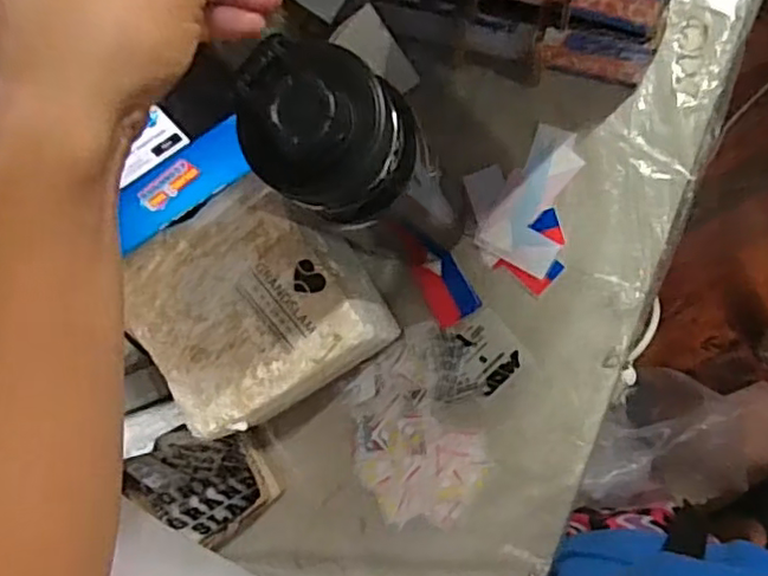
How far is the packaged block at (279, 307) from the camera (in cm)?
50.8
